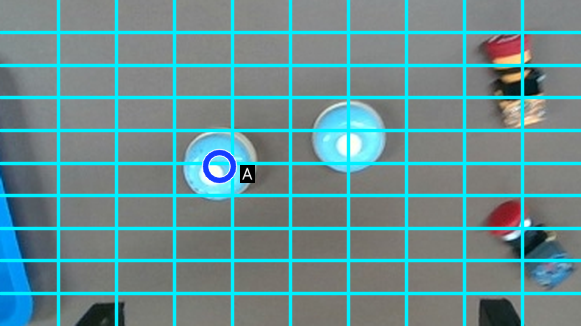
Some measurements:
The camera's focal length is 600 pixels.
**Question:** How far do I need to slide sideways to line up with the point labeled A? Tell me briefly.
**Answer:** 90 mm to the left, approximately.

